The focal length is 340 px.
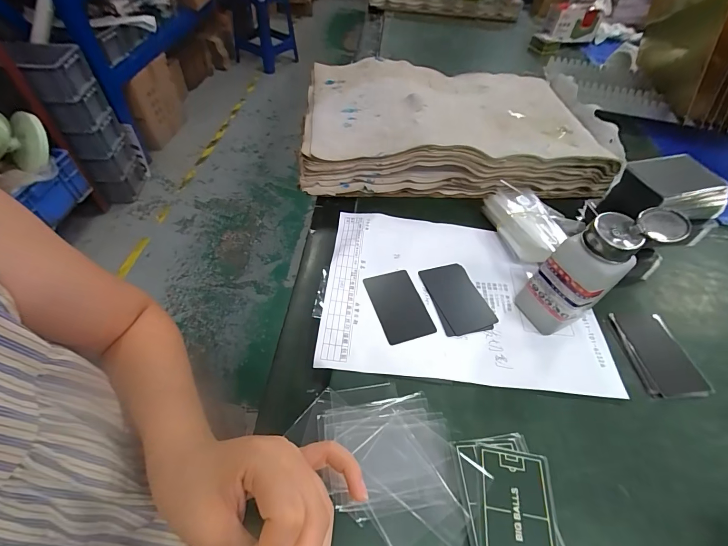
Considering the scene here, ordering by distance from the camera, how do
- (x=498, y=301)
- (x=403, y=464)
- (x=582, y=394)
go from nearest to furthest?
1. (x=403, y=464)
2. (x=582, y=394)
3. (x=498, y=301)

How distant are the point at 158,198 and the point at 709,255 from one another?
180.7 centimetres

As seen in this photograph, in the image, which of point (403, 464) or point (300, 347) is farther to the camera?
point (300, 347)

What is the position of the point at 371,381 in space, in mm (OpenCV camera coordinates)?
(7, 99, 310)

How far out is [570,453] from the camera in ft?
0.943

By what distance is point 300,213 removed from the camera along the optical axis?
5.232 ft

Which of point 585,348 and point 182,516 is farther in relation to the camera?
point 585,348

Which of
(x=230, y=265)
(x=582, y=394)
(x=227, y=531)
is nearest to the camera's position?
(x=227, y=531)

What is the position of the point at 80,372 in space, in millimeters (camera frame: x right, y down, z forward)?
(-200, 70, 240)

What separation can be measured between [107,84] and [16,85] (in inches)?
13.32

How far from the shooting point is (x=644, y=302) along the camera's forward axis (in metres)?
0.389

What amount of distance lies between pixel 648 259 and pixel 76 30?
183.2cm

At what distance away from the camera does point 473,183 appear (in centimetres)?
47.2

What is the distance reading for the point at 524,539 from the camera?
243 mm

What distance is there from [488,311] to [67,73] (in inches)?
61.66

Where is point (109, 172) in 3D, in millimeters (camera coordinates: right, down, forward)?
(-1029, -405, 1380)

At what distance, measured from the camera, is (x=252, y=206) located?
1596 mm

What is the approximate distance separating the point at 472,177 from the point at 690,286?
0.934 feet

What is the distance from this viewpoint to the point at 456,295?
384mm

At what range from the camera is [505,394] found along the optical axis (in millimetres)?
314

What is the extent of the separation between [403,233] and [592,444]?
283mm

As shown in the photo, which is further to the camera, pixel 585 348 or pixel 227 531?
pixel 585 348

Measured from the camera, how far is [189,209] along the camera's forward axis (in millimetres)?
1527
